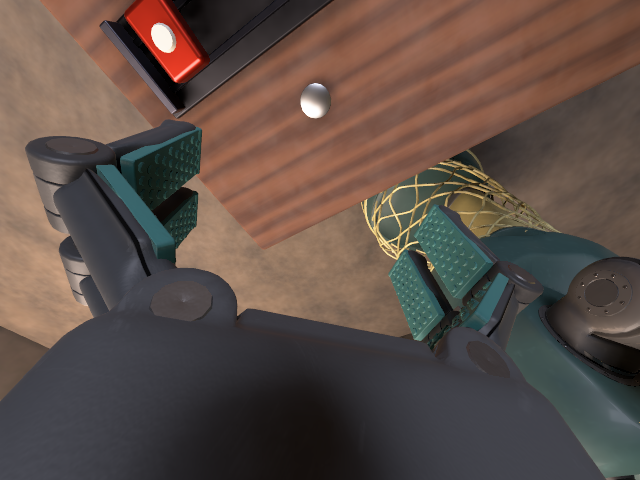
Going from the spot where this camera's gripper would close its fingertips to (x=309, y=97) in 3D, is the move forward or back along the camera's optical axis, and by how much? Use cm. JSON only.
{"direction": "forward", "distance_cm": 30.4}

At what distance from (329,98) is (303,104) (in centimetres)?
4.7

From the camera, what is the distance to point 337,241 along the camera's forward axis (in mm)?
1514

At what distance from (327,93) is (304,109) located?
4.8 cm

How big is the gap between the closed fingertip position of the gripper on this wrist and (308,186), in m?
0.426

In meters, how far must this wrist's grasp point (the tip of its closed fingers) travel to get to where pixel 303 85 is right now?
0.399

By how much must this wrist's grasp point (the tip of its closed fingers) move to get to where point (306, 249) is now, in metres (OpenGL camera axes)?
(-0.081, -0.073, -1.417)

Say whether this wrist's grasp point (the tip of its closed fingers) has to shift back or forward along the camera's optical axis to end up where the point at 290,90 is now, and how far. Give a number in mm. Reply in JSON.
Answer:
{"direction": "forward", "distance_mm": 308}

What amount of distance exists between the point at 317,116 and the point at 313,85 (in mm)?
49

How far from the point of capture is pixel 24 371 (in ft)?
6.369

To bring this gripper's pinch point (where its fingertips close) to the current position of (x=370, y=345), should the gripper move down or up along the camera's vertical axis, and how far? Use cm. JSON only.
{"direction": "down", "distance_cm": 3.3}

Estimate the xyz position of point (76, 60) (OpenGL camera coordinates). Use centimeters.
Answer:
(-96.7, 71.3, -98.3)

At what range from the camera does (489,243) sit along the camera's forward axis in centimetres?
64.0

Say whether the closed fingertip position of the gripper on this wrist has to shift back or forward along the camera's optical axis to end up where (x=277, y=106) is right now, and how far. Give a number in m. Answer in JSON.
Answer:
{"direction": "forward", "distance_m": 0.322}

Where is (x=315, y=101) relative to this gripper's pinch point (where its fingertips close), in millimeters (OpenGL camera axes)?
(-4, 230, -306)

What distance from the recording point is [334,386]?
0.107 ft

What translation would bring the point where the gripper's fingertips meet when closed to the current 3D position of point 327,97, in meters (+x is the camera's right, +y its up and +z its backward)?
(0.017, 0.237, -0.306)

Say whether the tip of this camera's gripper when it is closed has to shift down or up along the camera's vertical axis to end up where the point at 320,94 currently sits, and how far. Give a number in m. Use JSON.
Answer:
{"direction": "up", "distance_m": 0.239}

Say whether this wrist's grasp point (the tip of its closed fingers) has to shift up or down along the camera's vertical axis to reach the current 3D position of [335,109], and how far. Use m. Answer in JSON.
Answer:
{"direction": "up", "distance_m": 0.226}

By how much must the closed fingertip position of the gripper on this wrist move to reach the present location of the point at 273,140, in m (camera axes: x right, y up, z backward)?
(-0.087, 0.181, -0.356)
